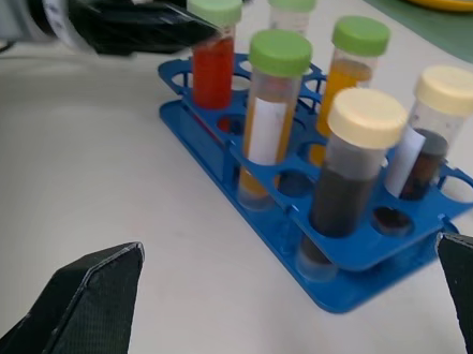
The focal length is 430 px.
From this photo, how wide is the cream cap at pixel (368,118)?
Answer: 3.2 centimeters
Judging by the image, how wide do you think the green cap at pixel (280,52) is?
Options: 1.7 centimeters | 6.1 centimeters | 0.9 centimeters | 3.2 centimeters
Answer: 3.2 centimeters
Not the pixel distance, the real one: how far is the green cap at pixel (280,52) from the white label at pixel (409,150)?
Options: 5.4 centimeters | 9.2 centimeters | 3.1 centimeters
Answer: 9.2 centimeters
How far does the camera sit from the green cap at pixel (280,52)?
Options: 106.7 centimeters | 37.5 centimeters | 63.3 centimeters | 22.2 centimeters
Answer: 22.2 centimeters
